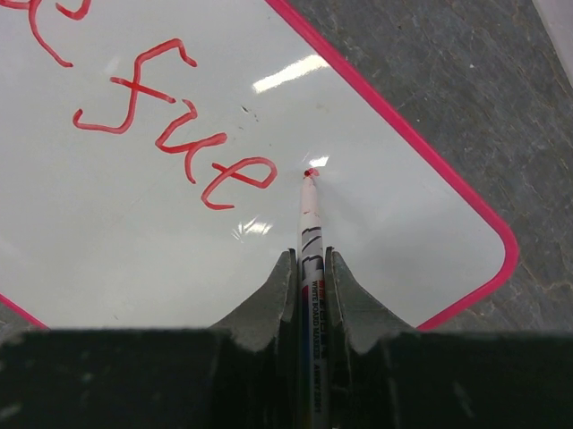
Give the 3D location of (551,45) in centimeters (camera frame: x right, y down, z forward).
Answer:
(31.9, -20.5, 44.0)

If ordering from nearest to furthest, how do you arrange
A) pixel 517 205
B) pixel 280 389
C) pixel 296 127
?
pixel 280 389, pixel 296 127, pixel 517 205

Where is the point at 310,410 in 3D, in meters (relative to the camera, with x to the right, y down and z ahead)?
(0.006, 0.048, 0.095)

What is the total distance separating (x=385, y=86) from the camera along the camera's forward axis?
0.390 m

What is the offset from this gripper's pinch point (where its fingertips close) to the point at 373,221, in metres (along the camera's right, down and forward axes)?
(0.033, -0.014, 0.039)

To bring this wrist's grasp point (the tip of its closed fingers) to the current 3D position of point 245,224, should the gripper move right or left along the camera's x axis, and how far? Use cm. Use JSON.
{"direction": "left", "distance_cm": 3.2}

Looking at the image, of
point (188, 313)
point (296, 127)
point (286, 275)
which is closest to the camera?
point (286, 275)

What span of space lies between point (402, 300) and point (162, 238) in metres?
0.139

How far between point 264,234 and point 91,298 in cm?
13.8

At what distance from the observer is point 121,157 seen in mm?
209

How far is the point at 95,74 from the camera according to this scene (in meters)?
0.192

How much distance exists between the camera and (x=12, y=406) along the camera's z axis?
0.033 metres

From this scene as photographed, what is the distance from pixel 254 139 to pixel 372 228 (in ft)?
0.235

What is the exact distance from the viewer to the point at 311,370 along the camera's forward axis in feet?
0.340

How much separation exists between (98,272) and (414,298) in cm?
19.4

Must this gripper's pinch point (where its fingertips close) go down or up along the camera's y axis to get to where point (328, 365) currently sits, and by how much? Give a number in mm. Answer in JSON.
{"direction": "down", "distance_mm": 23}

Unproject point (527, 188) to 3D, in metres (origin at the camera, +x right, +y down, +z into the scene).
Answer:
(0.277, -0.030, 0.422)

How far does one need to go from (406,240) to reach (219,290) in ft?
0.374

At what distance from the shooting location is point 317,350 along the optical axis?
10.7cm

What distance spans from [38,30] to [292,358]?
0.192 metres

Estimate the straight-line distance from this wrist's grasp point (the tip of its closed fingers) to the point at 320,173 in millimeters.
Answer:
51

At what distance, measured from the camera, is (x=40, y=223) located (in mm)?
246

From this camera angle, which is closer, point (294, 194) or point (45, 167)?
point (294, 194)

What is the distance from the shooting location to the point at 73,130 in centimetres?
20.9

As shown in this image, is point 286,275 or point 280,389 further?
point 286,275

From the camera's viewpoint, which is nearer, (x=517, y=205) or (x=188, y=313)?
(x=188, y=313)

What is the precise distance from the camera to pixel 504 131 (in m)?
0.418
